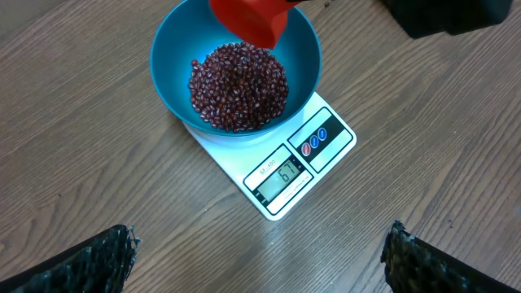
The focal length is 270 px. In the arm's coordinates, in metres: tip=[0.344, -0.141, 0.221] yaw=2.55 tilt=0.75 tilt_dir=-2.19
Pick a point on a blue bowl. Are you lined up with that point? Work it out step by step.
Blue bowl: at (190, 35)
Going straight down, the gripper lands at: (255, 231)
Error right in the picture ≈ -0.076 m
Error up in the picture ≈ 0.212 m
Picture right, in the arm's axes = (cos(yaw), sin(yaw)) = (cos(2.55), sin(2.55)) = (-0.830, 0.558)
Picture up, in the arm's axes = (-sin(yaw), cos(yaw)) = (-0.558, -0.830)
Move = error right × picture right + error up × picture up = -0.076 × (-0.830, 0.558) + 0.212 × (-0.558, -0.830) = (-0.055, -0.218) m
Goal = tip + move = (0.344, -0.141) + (-0.055, -0.218) = (0.289, -0.359) m
Distance to move = √((-0.055)² + (-0.218)²) = 0.225 m
Lined up (within 0.02 m)? 0.225 ≥ 0.02, so no
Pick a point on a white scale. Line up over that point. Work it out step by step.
White scale: at (275, 162)
Going straight down, the gripper lands at: (255, 231)
Error right in the picture ≈ 0.023 m
Error up in the picture ≈ 0.078 m
Picture right, in the arm's axes = (cos(yaw), sin(yaw)) = (cos(2.55), sin(2.55)) = (-0.830, 0.558)
Picture up, in the arm's axes = (-sin(yaw), cos(yaw)) = (-0.558, -0.830)
Move = error right × picture right + error up × picture up = 0.023 × (-0.830, 0.558) + 0.078 × (-0.558, -0.830) = (-0.063, -0.052) m
Goal = tip + move = (0.344, -0.141) + (-0.063, -0.052) = (0.281, -0.193) m
Distance to move = √((-0.063)² + (-0.052)²) = 0.082 m
Lined up before the move (within 0.02 m)? 0.082 ≥ 0.02, so no
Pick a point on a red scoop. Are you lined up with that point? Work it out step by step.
Red scoop: at (254, 19)
Going straight down, the gripper lands at: (255, 231)
Error right in the picture ≈ -0.004 m
Error up in the picture ≈ 0.160 m
Picture right, in the arm's axes = (cos(yaw), sin(yaw)) = (cos(2.55), sin(2.55)) = (-0.830, 0.558)
Picture up, in the arm's axes = (-sin(yaw), cos(yaw)) = (-0.558, -0.830)
Move = error right × picture right + error up × picture up = -0.004 × (-0.830, 0.558) + 0.160 × (-0.558, -0.830) = (-0.086, -0.135) m
Goal = tip + move = (0.344, -0.141) + (-0.086, -0.135) = (0.258, -0.276) m
Distance to move = √((-0.086)² + (-0.135)²) = 0.160 m
Lined up (within 0.02 m)? 0.160 ≥ 0.02, so no
